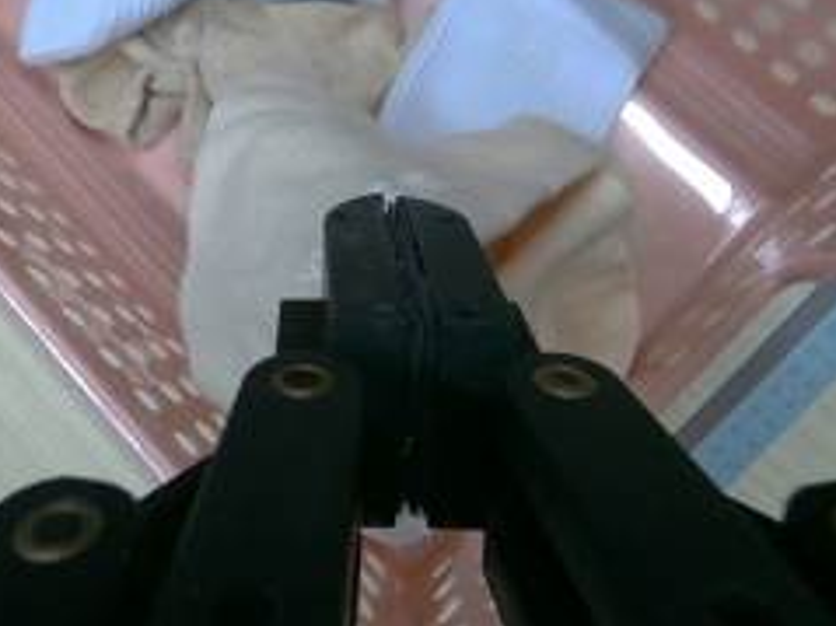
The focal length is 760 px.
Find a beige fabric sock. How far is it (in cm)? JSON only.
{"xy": [148, 82], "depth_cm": 26.4}
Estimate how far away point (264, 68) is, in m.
0.254
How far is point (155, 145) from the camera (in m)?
0.275
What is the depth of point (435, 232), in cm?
10.3
